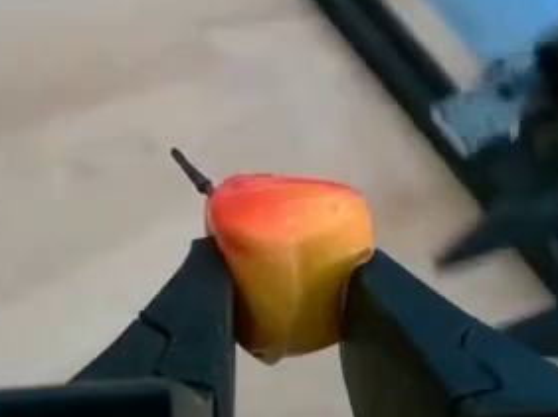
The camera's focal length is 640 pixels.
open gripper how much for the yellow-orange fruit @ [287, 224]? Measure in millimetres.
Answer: 22
